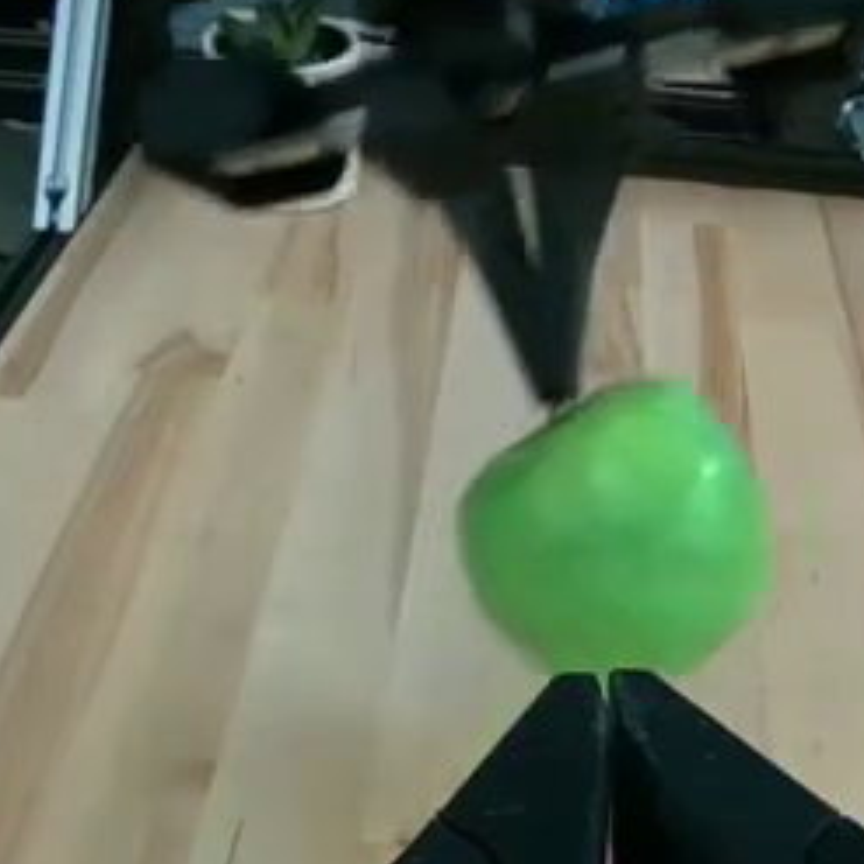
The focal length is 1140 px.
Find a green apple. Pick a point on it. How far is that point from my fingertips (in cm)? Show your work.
Where the fingertips would meet: at (627, 735), depth ≈ 10.9 cm
Green apple: at (613, 508), depth ≈ 27.7 cm
Forward = object depth − fingertip depth = 27.7 − 10.9 = 16.8 cm
Right of the fingertips ≈ 1.3 cm
Down from the fingertips ≈ -2.6 cm
Total distance = √(forward² + right² + down²) = √(16.8² + 1.3² + (-2.6)²) = 17.0 cm
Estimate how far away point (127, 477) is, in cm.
42.5
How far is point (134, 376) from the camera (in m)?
0.47
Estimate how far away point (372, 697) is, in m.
0.36
